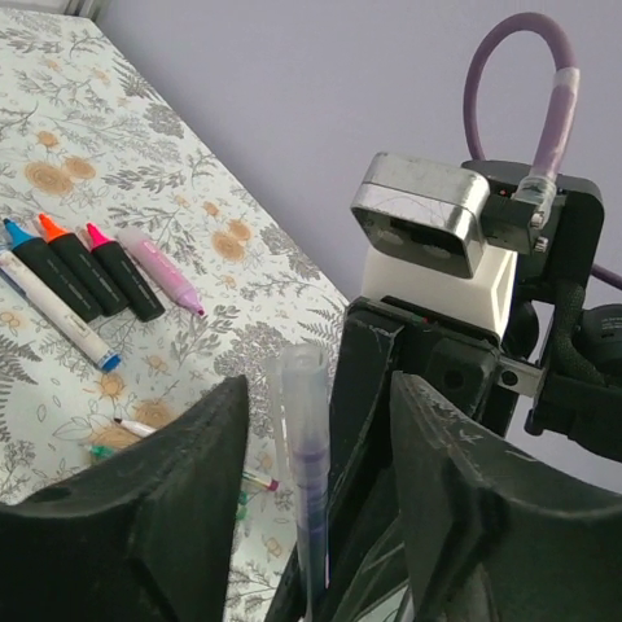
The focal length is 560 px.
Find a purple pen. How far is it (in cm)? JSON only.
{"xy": [163, 272], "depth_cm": 49.1}
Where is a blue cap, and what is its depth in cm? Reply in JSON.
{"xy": [18, 236], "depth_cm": 41.5}
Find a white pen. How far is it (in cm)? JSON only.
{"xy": [22, 277], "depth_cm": 39.4}
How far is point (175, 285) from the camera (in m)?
0.490
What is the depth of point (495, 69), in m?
0.562
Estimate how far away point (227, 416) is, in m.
0.107
